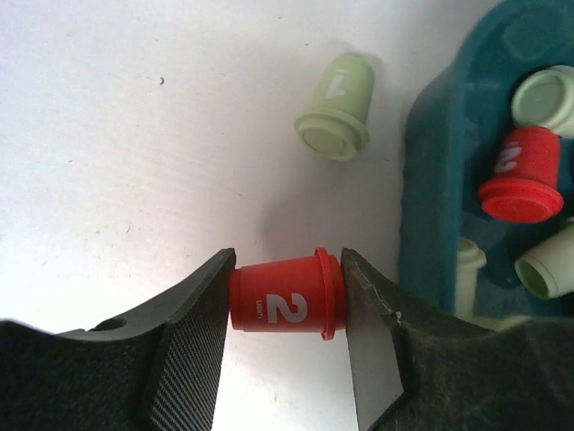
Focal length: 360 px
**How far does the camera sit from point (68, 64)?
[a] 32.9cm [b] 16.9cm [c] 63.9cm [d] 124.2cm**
b

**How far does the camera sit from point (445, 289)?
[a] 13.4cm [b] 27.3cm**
a

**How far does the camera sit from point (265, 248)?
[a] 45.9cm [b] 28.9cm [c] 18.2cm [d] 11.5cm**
c

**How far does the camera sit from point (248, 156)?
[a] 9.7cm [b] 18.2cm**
b

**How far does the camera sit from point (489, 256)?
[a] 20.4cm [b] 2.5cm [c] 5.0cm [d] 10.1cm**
a

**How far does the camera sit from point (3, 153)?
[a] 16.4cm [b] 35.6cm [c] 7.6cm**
a

